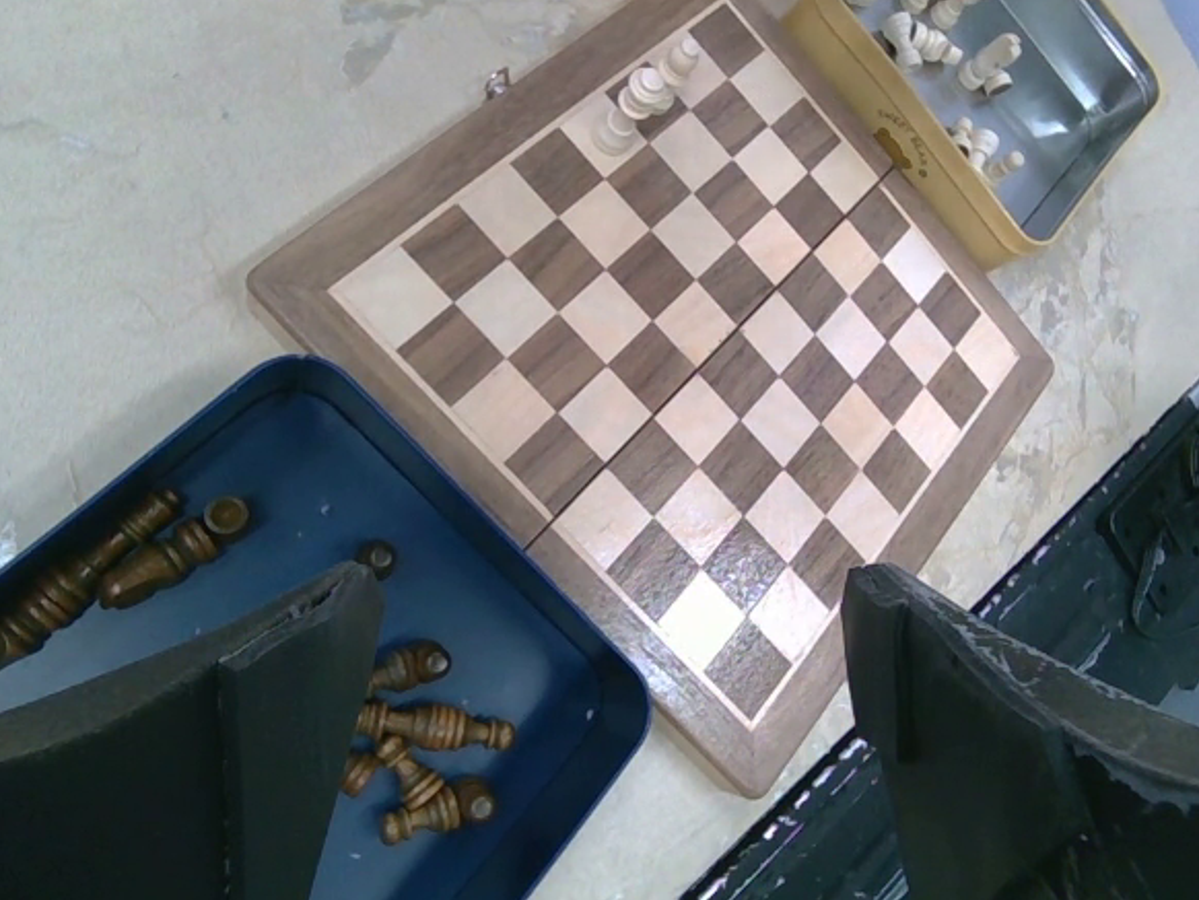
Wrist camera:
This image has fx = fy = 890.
In this image, the depth of the board at pixel (689, 342) is roughly 15.3 inches.
The board at pixel (689, 342) is approximately 11.1 inches in width.
The straight-line distance between the board at pixel (689, 342) and the dark blue tray at pixel (293, 445) is 6.6 inches.
The estimated depth of the dark blue tray from the camera is 13.0 inches.
